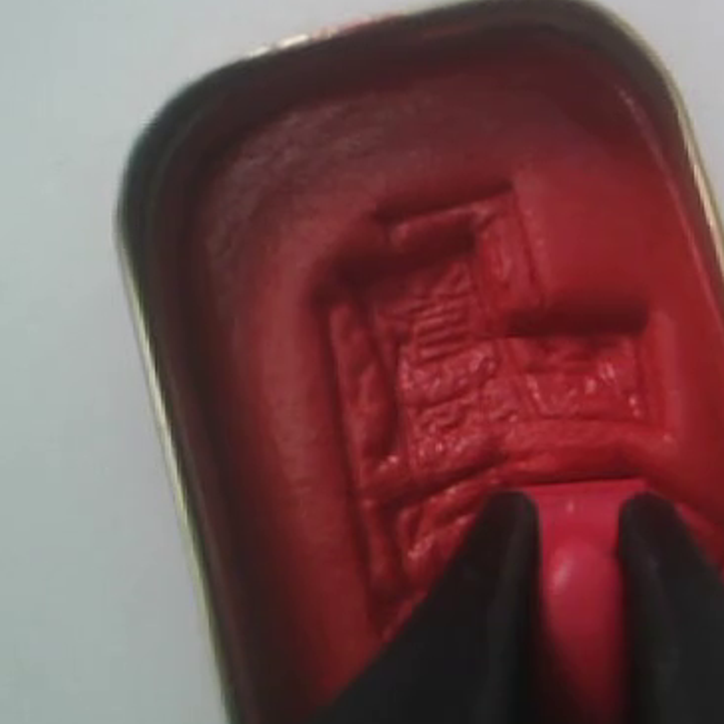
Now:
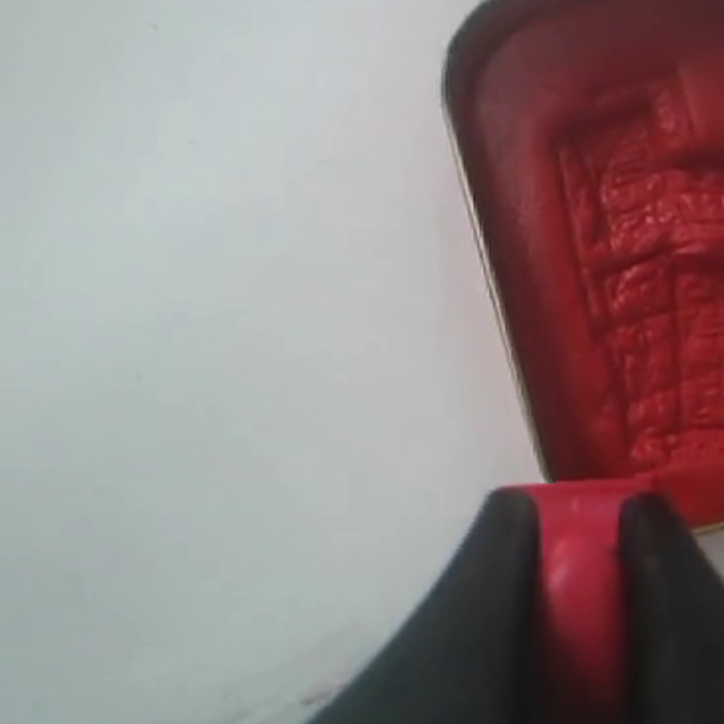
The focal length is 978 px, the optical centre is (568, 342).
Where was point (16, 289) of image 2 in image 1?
out of view
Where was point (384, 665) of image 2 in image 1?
on the gripper
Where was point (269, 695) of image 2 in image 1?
out of view
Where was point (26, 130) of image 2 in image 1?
out of view
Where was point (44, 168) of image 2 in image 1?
out of view
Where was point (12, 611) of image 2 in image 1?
out of view
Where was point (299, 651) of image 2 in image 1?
out of view
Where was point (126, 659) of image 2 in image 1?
out of view
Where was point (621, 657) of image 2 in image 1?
on the gripper
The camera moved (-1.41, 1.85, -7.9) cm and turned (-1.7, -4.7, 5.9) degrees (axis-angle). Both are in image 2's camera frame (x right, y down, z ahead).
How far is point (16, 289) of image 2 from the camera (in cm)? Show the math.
Same point in image 1: out of view, so can't triangulate
Depth by eye ≈ 24.9 cm
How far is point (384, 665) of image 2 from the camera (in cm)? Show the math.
Same point in image 1: it moves with the camera, so can't triangulate
Depth by eye ≈ 8.2 cm
